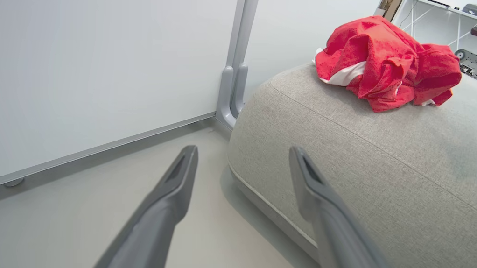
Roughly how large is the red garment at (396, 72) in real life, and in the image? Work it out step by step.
Real span ~ 23.7 cm
Endpoints: (327, 41), (450, 96)
Apparent span = sqrt((450 - 327)**2 + (96 - 41)**2) = 135 px
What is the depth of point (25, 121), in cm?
40.3
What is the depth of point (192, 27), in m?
0.536
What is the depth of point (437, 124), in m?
0.360
